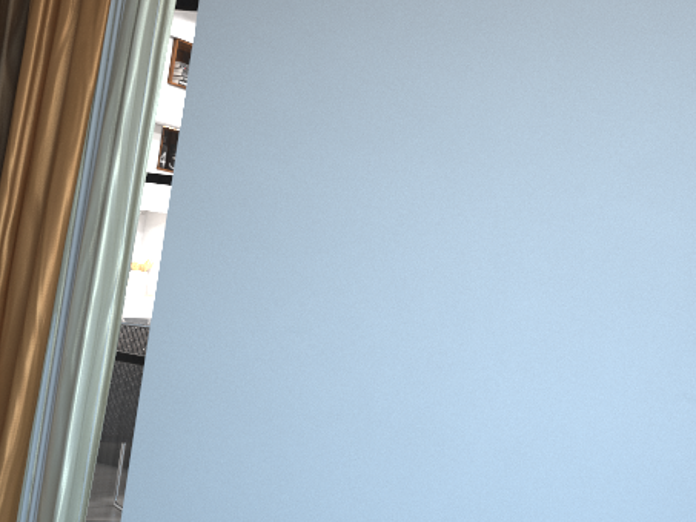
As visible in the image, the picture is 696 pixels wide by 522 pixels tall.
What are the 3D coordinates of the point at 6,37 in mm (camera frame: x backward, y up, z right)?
(-3768, 606, -920)

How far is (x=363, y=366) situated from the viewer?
3318mm

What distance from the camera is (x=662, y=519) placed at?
116 inches

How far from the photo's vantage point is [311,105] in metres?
3.44

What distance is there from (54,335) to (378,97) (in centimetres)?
109

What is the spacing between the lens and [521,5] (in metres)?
3.20

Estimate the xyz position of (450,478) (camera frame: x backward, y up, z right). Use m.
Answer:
(-3.19, -0.51, 0.24)

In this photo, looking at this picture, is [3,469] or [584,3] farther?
[3,469]

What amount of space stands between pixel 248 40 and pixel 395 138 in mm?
507

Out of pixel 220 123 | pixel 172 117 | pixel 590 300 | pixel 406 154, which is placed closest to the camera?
pixel 590 300

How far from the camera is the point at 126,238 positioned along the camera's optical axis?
3597 mm

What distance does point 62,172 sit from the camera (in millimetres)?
3618

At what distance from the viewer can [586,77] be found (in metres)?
3.11

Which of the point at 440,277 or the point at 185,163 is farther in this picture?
the point at 185,163

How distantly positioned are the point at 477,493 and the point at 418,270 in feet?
1.79

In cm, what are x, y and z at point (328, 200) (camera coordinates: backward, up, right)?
(-339, 15, -5)

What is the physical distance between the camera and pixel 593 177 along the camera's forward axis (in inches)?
121

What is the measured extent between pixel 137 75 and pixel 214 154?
28 centimetres

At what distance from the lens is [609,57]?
3.09 m

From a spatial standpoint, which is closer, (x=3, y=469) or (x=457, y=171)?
(x=457, y=171)

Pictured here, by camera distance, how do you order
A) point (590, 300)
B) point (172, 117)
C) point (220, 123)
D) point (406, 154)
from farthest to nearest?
point (172, 117) > point (220, 123) > point (406, 154) > point (590, 300)

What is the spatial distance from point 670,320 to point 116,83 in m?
1.58

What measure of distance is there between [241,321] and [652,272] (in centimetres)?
107
